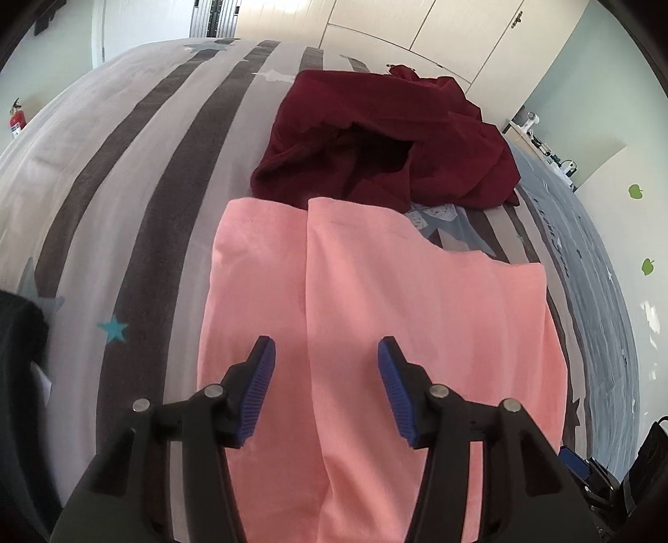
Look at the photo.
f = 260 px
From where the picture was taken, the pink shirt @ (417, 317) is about 149 mm away.
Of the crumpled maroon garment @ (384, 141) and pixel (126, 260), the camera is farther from the crumpled maroon garment @ (384, 141).
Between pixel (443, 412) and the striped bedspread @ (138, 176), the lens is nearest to pixel (443, 412).
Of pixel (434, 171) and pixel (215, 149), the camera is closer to pixel (215, 149).
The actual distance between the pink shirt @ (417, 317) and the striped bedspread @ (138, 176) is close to 231 mm.
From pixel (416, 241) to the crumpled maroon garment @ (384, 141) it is 91 mm.
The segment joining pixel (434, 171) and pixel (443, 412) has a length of 217 mm.
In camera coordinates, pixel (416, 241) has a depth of 170 mm.
